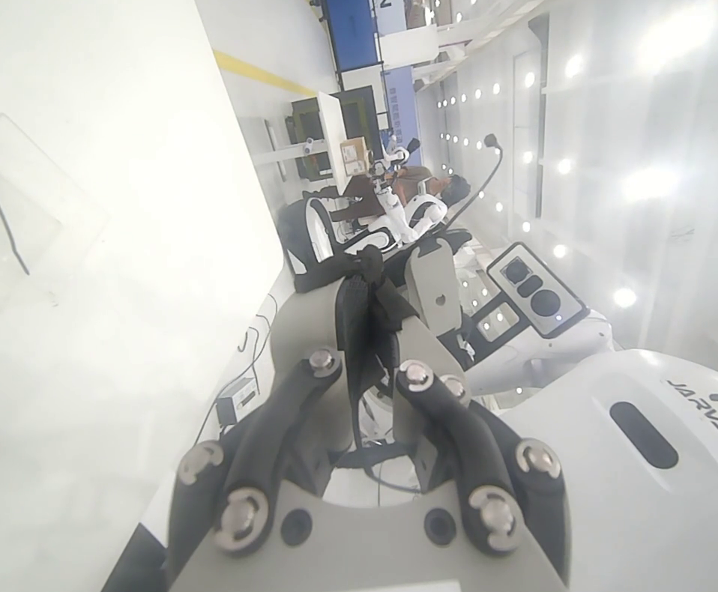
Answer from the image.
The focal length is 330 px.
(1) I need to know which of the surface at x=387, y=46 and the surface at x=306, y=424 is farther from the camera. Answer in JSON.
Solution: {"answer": "surface at x=387, y=46"}
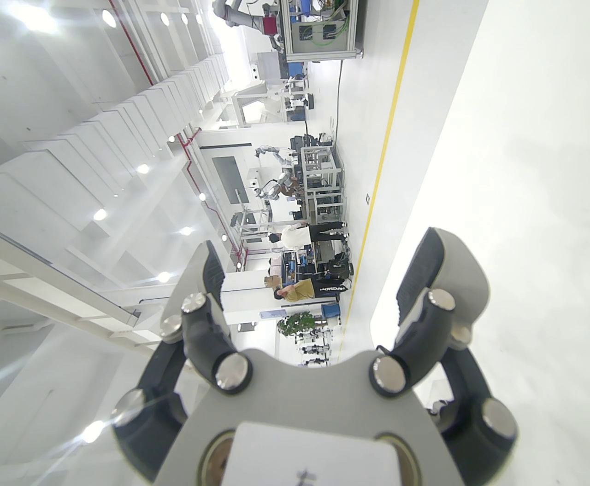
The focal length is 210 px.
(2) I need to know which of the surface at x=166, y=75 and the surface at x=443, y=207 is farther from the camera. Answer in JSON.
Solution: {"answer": "surface at x=166, y=75"}
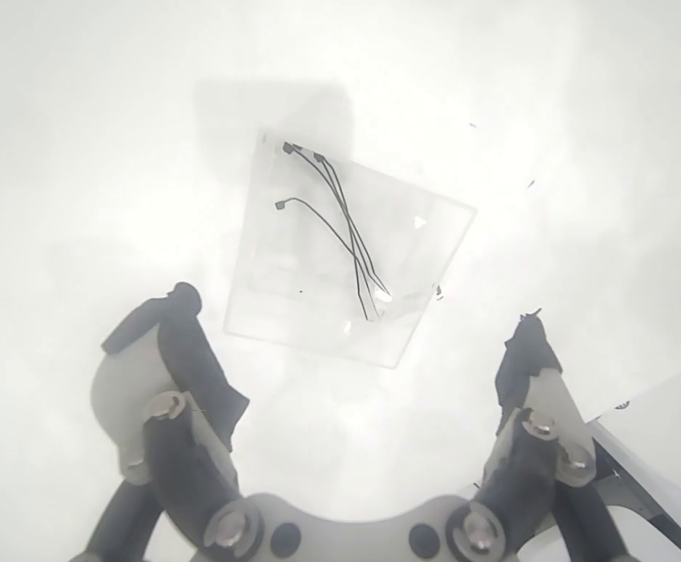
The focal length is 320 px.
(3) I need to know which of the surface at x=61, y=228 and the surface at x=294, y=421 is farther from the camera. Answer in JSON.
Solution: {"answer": "surface at x=294, y=421"}
